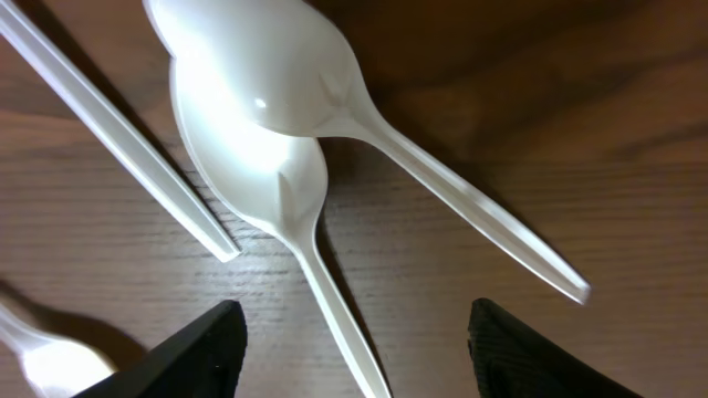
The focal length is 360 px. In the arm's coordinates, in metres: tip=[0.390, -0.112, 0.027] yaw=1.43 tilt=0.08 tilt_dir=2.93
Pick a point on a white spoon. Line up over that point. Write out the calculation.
White spoon: at (271, 54)
Spot straight below the gripper: (350, 258)
Error right in the picture ~ -0.020 m
Error up in the picture ~ 0.068 m
Picture right, in the arm's axes = (cos(yaw), sin(yaw)) = (cos(1.43), sin(1.43)) = (0.140, 0.990)
Picture up, in the arm's axes = (-sin(yaw), cos(yaw)) = (-0.990, 0.140)
Move = error right * picture right + error up * picture up = -0.020 * (0.140, 0.990) + 0.068 * (-0.990, 0.140) = (-0.070, -0.010) m
Target = tip + move = (0.390, -0.112) + (-0.070, -0.010) = (0.320, -0.122) m
Distance to move = sqrt((-0.070)**2 + (-0.010)**2) = 0.071 m
Already lined up (within 0.02 m)? 0.071 >= 0.02, so no
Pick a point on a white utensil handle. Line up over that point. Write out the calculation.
White utensil handle: at (92, 106)
Spot straight below the gripper: (350, 258)
Error right in the picture ~ -0.080 m
Error up in the picture ~ 0.054 m
Picture right, in the arm's axes = (cos(yaw), sin(yaw)) = (cos(1.43), sin(1.43)) = (0.140, 0.990)
Picture up, in the arm's axes = (-sin(yaw), cos(yaw)) = (-0.990, 0.140)
Move = error right * picture right + error up * picture up = -0.080 * (0.140, 0.990) + 0.054 * (-0.990, 0.140) = (-0.065, -0.072) m
Target = tip + move = (0.390, -0.112) + (-0.065, -0.072) = (0.325, -0.184) m
Distance to move = sqrt((-0.065)**2 + (-0.072)**2) = 0.097 m
Already lined up (within 0.02 m)? 0.097 >= 0.02, so no
